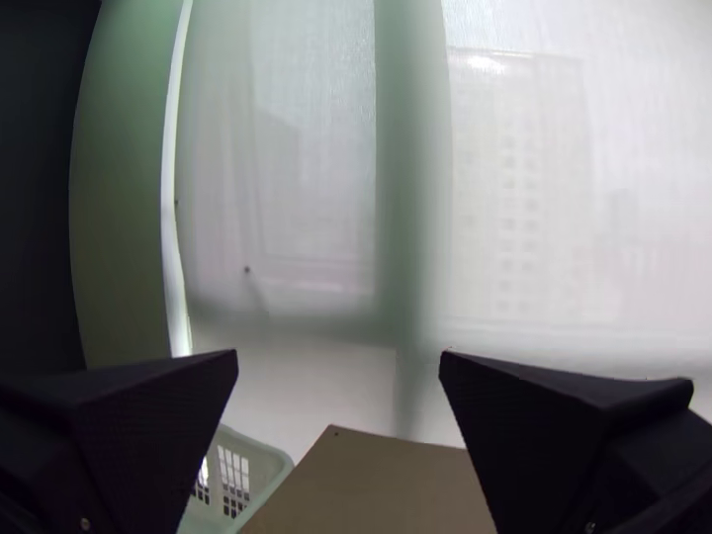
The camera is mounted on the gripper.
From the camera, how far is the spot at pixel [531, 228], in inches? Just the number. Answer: 19.9
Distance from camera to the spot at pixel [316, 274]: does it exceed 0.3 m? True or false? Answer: true
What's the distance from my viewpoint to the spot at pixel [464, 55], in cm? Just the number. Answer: 49.0
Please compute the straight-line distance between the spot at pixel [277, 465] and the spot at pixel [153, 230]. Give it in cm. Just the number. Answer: 59.0
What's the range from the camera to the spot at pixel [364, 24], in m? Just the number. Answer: 0.525
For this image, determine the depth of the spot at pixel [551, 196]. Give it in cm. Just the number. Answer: 48.8
